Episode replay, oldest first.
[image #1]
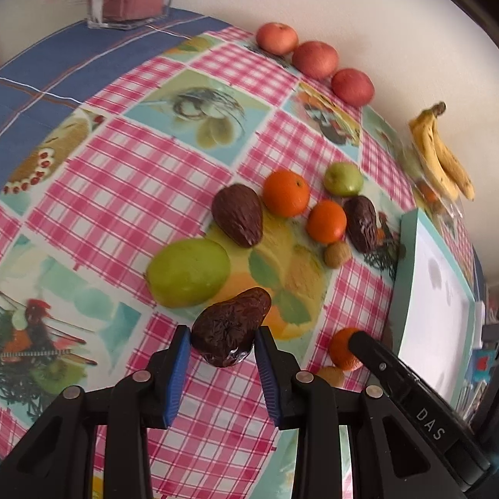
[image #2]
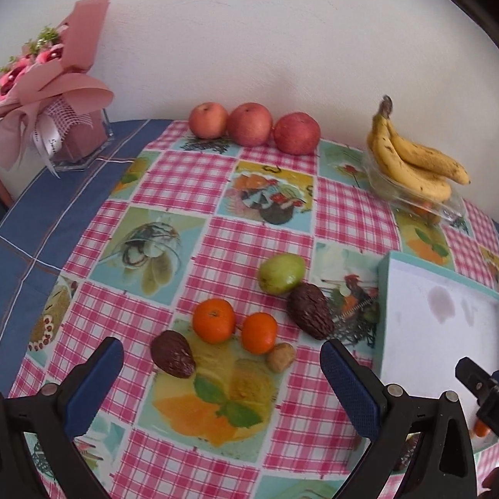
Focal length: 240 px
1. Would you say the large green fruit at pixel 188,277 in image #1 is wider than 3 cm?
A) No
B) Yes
B)
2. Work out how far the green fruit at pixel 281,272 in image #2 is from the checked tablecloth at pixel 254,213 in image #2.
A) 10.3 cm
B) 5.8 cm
A)
